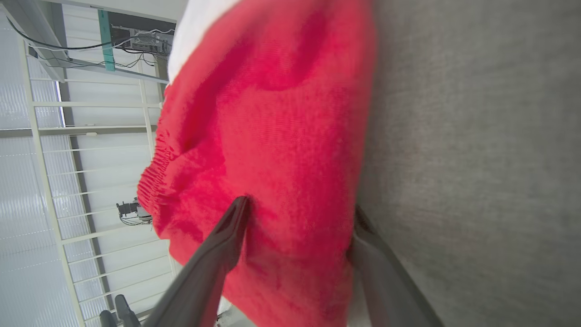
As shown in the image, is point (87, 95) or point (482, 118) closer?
point (482, 118)

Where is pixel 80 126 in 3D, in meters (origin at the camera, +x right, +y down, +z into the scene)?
(-1.601, -0.267, 1.654)

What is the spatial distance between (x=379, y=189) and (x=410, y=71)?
0.04 meters

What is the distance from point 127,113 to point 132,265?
1310mm

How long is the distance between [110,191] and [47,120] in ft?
2.16

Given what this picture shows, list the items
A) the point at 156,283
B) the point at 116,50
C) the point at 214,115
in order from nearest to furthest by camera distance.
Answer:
the point at 214,115 → the point at 116,50 → the point at 156,283

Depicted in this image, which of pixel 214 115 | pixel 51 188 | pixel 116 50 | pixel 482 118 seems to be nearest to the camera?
pixel 482 118

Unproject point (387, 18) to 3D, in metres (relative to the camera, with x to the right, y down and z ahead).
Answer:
(0.036, -0.051, 0.079)

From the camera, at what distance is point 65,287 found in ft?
5.38

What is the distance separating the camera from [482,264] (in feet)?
0.21

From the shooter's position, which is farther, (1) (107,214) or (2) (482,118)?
(1) (107,214)

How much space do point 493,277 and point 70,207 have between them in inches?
92.99

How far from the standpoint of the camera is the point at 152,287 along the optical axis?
2003 mm

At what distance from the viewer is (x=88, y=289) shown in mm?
1731

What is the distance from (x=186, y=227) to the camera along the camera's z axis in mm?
131

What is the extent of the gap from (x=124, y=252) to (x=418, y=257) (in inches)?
95.33

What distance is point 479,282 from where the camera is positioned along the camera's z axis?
6.4 cm

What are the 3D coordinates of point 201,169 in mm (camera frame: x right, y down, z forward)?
(-50, 5, 127)

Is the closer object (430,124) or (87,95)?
(430,124)

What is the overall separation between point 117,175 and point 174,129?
2.15 metres

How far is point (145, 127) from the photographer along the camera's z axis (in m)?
1.87

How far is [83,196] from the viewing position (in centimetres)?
167.8

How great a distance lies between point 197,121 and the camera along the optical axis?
12.0cm
